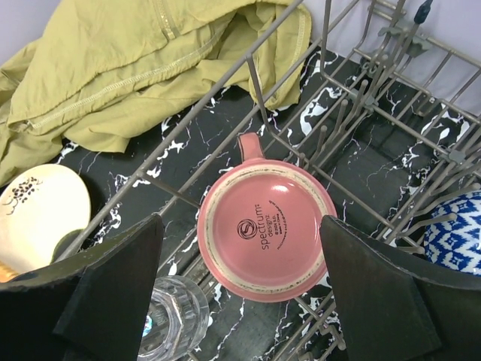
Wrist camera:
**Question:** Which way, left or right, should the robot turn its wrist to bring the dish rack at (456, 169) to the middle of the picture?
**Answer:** Right.

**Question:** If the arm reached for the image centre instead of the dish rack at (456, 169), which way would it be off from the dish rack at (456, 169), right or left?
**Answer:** Left.

